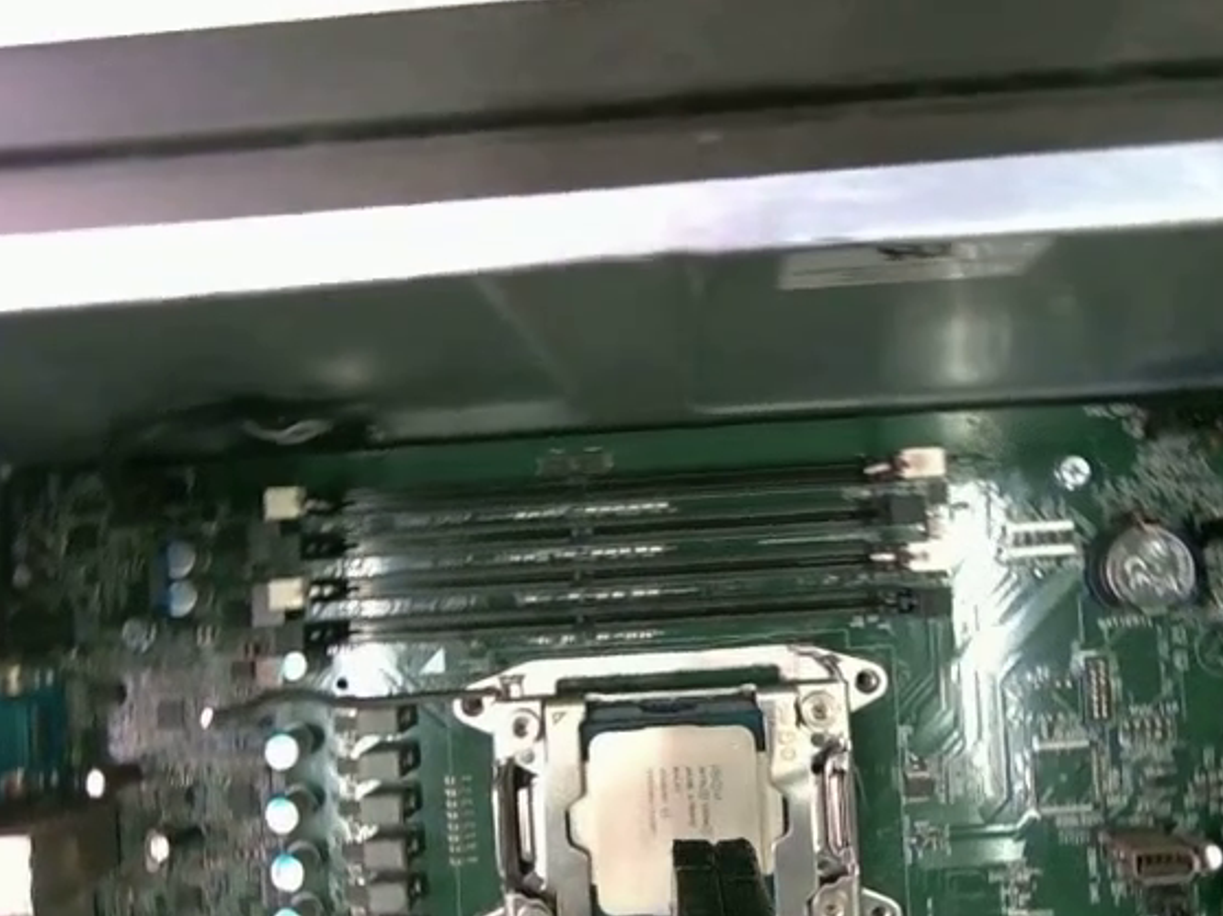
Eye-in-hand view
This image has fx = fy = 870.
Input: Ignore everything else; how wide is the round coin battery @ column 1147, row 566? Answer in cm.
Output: 2.4cm
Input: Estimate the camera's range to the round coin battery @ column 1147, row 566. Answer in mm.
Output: 200mm
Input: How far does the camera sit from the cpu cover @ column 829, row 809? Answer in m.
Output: 0.200m
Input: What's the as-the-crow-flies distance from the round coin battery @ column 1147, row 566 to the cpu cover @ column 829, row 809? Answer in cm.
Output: 9.3cm
